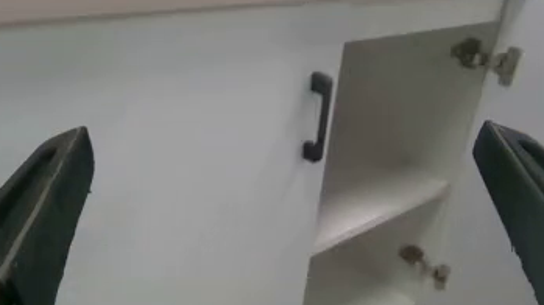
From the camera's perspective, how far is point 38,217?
0.312ft

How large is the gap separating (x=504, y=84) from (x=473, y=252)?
31.3 centimetres

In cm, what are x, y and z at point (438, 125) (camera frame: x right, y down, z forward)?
(29.8, -4.9, 93.1)

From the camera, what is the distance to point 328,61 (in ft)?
1.79

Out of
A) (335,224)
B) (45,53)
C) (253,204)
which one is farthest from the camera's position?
(335,224)

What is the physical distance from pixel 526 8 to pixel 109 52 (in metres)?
0.66

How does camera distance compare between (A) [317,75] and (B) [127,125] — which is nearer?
(B) [127,125]

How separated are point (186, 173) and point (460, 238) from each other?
0.66 meters

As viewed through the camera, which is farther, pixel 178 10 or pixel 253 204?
pixel 253 204

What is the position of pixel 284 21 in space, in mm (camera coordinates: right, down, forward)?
(11, -123, 482)

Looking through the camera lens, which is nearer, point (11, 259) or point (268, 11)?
point (11, 259)

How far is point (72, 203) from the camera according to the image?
11.4 cm

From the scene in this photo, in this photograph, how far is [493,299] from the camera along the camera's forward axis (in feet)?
3.08

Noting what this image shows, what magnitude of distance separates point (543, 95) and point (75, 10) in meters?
0.71

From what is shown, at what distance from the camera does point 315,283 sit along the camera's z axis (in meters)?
1.06

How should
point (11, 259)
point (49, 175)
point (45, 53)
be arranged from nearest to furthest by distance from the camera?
point (11, 259), point (49, 175), point (45, 53)

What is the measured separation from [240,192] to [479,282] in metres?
0.62

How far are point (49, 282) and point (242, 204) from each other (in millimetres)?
450

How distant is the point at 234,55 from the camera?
45.9 cm

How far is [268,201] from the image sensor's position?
0.57 meters

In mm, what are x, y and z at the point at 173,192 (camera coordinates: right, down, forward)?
(-93, 37, 477)

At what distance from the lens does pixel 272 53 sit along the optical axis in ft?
1.60

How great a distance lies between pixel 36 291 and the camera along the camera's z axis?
92mm
